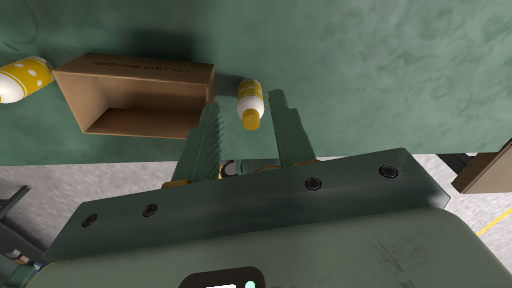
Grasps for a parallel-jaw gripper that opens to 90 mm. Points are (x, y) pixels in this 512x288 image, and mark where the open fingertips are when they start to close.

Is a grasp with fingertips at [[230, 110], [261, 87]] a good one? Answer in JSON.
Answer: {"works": false, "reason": "slips"}

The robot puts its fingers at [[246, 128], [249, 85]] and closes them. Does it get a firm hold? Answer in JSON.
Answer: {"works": true}

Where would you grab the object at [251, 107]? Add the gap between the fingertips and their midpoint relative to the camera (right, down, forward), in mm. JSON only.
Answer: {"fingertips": [[227, 107], [273, 111]], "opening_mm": 63, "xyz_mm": [-7, -47, 286]}

